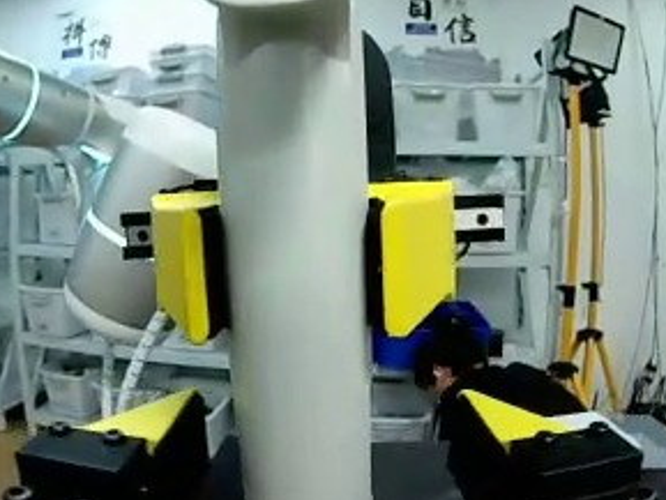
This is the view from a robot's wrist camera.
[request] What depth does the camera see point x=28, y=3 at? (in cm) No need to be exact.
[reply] It's about 242 cm away.
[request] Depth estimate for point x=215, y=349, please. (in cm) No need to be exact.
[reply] Roughly 190 cm.
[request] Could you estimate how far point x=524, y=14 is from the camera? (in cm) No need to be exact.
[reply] Estimated at 221 cm.
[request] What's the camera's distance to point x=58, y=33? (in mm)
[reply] It's roughly 2408 mm from the lens.
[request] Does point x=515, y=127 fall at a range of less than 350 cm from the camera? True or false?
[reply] True.
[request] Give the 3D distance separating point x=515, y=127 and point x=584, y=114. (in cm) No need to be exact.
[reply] About 39 cm apart.
